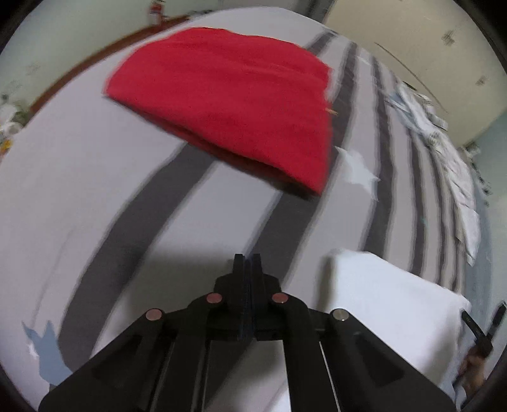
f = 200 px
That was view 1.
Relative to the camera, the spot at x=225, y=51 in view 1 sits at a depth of 20.4 centimetres.
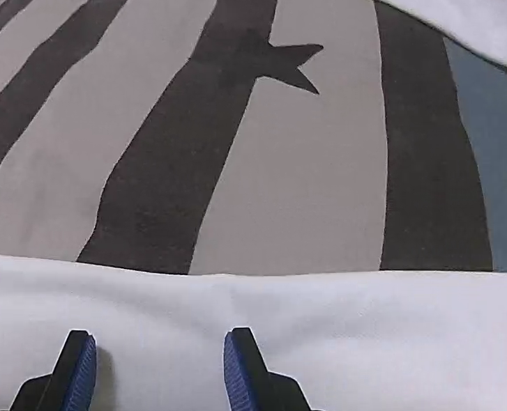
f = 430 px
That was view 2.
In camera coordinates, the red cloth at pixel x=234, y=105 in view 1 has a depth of 17.6 centimetres.
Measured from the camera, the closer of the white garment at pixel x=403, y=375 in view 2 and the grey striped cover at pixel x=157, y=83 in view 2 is the white garment.
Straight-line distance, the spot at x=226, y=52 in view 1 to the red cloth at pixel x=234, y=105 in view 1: 11.5 centimetres.
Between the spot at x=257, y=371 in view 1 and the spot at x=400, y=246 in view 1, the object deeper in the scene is the spot at x=400, y=246 in view 1.
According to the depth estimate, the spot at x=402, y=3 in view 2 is 24.0 centimetres from the camera.
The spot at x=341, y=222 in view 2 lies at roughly 14.5 centimetres from the camera.
